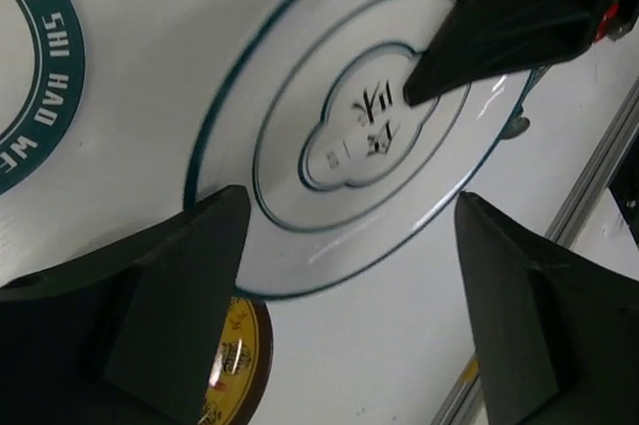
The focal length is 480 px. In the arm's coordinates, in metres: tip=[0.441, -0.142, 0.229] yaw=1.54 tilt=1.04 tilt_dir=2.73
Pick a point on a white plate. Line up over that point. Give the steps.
White plate: pixel (347, 167)
Where the gripper would land: (305, 194)
Offset right in the image ≈ 0.019 m
Offset up in the image ≈ 0.011 m
Image right, in the arm's axes = (cos(yaw), sin(yaw)) = (cos(1.54), sin(1.54)) = (0.031, 1.000)
Image up, in the arm's axes = (-sin(yaw), cos(yaw)) = (-1.000, 0.031)
Move = offset right × image right + offset up × image up = 0.019 × (0.031, 1.000) + 0.011 × (-1.000, 0.031) = (-0.010, 0.019) m
Goal = tip + move = (0.441, -0.142) + (-0.010, 0.019) = (0.431, -0.123) m
Length of the move = √((-0.010)² + 0.019²) = 0.021 m
Lined up before moving (within 0.02 m)? 0.021 ≥ 0.02, so no
